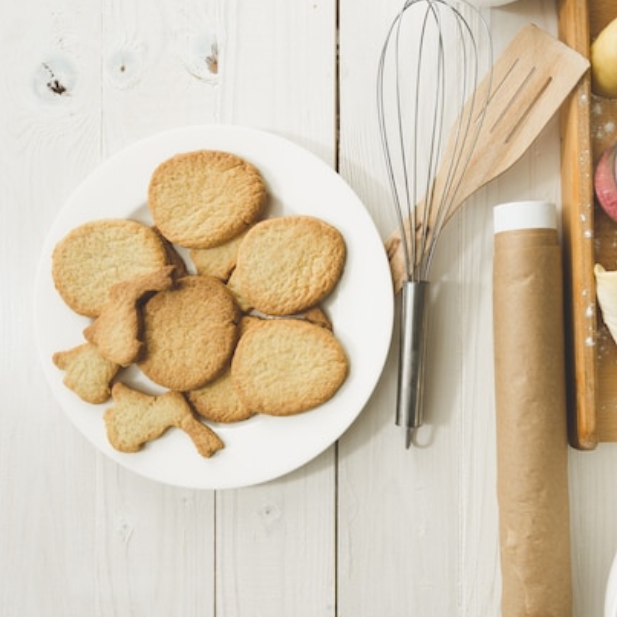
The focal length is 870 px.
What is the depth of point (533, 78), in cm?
50.7
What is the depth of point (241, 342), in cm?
50.7
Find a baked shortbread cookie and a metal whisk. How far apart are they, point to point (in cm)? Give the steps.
Baked shortbread cookie: at (153, 420), depth ≈ 50.2 cm
Metal whisk: at (426, 150), depth ≈ 53.9 cm
Offset across the image ≈ 22.7 cm
Depth offset = 53.9 − 50.2 = 3.7 cm
Total distance = √(offset across the image² + depth offset²) = √(22.7² + 3.7²) = 23.0 cm
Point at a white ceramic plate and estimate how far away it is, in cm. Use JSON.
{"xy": [343, 310], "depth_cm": 51.2}
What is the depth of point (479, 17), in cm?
53.6
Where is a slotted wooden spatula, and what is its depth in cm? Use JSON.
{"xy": [504, 118], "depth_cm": 51.6}
